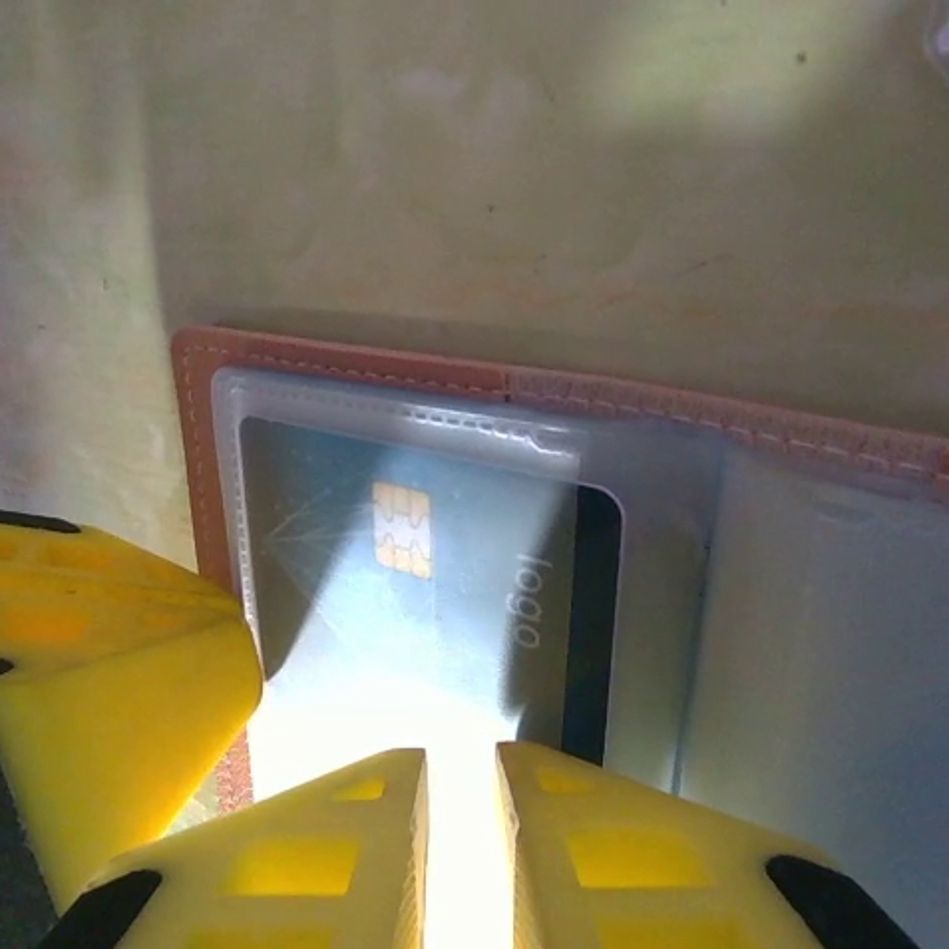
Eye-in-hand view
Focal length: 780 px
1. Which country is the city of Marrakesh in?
Morocco
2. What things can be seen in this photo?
A reddish-brown stitched wallet with clear plastic sleeves, a chip card in one sleeve, a mottled surface under it, and yellow gripper parts.
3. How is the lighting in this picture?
Uneven, with a glaring bright patch near the bottom
4. how far the teal credit card at pixel <422, 597> from gripper fingers
Measure in centimeters.
2.3 centimetres
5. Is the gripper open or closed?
The gripper is nearly closed, with just a narrow gap between its two yellow fingers.
